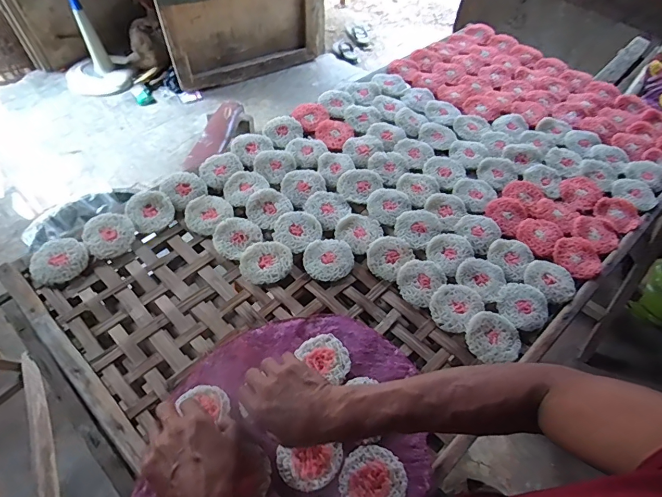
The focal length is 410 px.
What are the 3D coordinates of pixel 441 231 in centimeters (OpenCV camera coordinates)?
(18.5, -2.8, 69.0)

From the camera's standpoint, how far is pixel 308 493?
480mm

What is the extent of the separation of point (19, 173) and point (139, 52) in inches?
34.41

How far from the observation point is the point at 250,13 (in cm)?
207.2

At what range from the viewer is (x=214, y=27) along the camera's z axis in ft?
6.678

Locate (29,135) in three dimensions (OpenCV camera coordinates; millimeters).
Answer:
(-1429, -536, 2001)

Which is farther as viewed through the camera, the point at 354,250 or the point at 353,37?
the point at 353,37

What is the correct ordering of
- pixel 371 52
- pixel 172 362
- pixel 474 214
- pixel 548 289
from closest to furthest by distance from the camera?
pixel 172 362
pixel 548 289
pixel 474 214
pixel 371 52

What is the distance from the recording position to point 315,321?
1.975ft

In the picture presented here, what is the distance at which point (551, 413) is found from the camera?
385 mm

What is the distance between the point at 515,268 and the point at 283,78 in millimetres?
2021

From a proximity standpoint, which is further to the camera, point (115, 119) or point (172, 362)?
point (115, 119)

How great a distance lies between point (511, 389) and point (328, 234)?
37.3 cm

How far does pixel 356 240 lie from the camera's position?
0.672m

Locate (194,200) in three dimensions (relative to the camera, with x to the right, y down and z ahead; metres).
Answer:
(-0.231, -0.080, 0.707)

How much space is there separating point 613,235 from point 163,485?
2.462 feet

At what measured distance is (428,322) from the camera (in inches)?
23.77

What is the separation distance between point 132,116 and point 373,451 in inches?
84.02

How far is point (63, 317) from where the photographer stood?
1.937ft

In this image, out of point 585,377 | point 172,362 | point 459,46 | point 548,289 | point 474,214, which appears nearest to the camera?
point 585,377

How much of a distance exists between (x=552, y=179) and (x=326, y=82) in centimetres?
186.9

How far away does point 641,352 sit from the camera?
146.0 cm
